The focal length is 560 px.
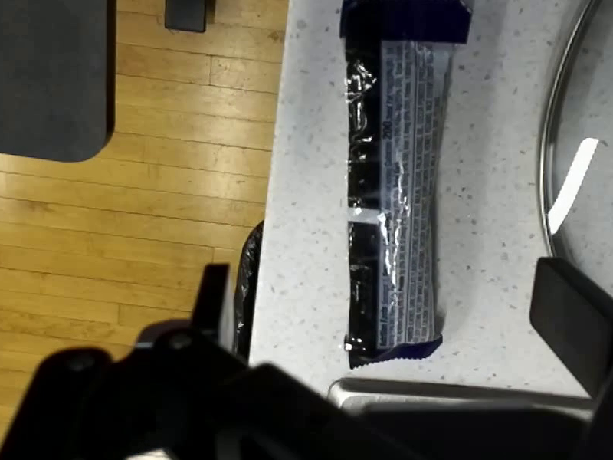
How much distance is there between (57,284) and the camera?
127.5cm

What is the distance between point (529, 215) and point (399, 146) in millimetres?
77

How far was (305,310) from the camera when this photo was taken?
0.889 feet

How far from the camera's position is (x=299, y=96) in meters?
0.23

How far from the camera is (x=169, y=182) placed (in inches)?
45.94

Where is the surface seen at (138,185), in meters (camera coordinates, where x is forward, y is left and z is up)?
(1.170, 0.358, 0.094)

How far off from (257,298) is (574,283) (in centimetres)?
15.5

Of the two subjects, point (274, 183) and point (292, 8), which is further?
point (274, 183)

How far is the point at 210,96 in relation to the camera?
1088 millimetres

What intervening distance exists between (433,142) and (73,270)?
120.6 centimetres

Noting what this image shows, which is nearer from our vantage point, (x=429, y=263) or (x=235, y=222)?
(x=429, y=263)

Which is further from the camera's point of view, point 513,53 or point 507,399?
point 507,399

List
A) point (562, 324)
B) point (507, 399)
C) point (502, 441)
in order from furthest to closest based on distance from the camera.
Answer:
point (507, 399) > point (562, 324) > point (502, 441)

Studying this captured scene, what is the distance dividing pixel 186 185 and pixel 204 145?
0.329 ft

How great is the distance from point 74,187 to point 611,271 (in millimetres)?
1113

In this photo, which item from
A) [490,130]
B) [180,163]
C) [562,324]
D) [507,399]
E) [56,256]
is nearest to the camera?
[562,324]

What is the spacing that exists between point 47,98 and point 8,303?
1.20m

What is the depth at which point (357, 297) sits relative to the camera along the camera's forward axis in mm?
247

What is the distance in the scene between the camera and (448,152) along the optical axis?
237 mm

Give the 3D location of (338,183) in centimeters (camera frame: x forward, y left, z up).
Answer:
(24.3, -1.4, 2.0)

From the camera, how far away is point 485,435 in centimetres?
8.9

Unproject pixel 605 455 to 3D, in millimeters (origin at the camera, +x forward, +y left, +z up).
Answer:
(77, -40, -30)

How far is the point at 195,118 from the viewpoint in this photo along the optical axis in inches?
43.57
